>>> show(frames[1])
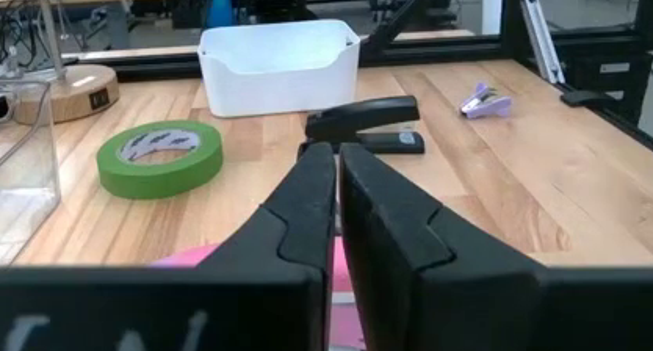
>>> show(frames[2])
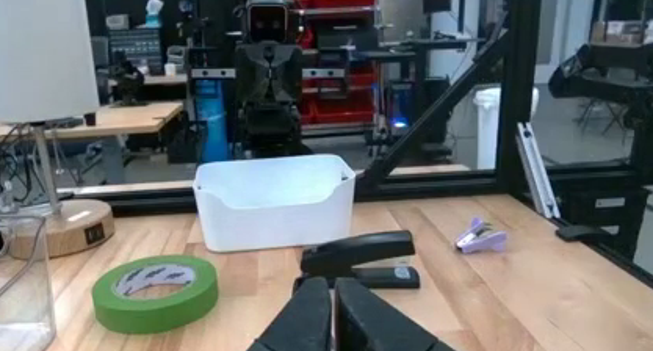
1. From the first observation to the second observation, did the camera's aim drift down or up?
up
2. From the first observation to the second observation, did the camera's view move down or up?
up
